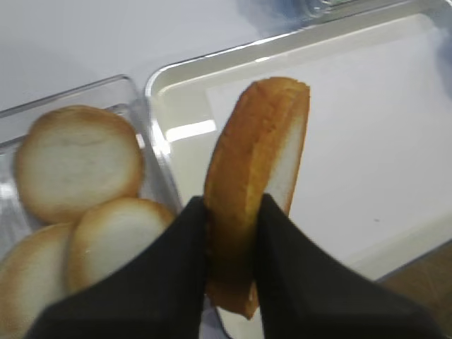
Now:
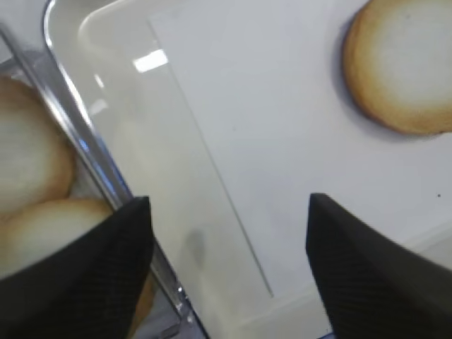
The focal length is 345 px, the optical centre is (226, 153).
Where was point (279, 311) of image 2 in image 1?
hidden
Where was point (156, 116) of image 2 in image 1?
[197, 154]
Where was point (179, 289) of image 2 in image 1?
hidden
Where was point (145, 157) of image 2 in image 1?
[186, 181]
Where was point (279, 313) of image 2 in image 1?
hidden
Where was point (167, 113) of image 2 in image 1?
[204, 153]
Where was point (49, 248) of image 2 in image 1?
[127, 226]
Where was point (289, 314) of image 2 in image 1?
hidden
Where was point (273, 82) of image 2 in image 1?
hidden
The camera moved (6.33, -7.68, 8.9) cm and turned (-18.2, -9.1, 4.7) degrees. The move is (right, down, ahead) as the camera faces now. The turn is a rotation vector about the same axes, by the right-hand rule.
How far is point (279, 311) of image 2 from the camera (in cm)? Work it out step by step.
In image 1: hidden, so can't triangulate
Depth ≈ 23.8 cm
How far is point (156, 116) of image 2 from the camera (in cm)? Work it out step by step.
In image 1: (197, 154)
Lens distortion: small
Without the rotation = (197, 154) rotated by (18.2, 9.1, -4.7) degrees = (248, 41)
Shift in x = 248 − 156 = 92 px
Pixels from centre = 248 − 226 = 22 px
Depth = (focal length × move right − pixels from centre × move ahead) ÷ shift = (345 × 6.33 − 22 × 8.9) ÷ 92 = (2183.85 − 195.8) ÷ 92 = 1988.05 ÷ 92 = 21.6 cm
